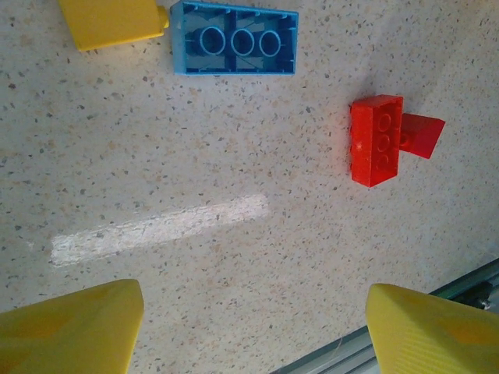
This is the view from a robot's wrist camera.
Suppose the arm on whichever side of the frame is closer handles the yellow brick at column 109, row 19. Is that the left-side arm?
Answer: yes
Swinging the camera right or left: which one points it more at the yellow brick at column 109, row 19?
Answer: left
